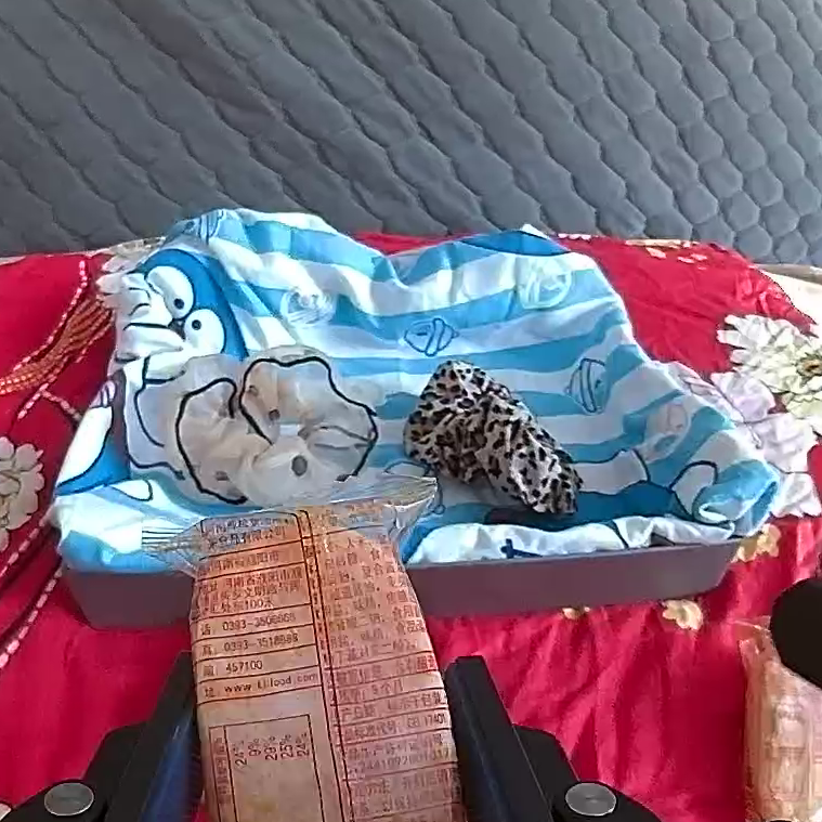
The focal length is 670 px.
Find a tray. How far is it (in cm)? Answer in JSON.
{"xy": [564, 584], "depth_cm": 27.5}
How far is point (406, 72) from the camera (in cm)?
54.8
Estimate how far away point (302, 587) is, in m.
0.108
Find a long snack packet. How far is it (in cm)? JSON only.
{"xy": [325, 752], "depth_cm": 9.3}
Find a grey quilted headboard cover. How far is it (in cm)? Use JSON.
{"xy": [348, 24], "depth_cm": 51.6}
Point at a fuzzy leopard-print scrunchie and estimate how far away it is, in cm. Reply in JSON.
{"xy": [494, 436], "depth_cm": 29.7}
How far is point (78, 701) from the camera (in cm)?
25.5
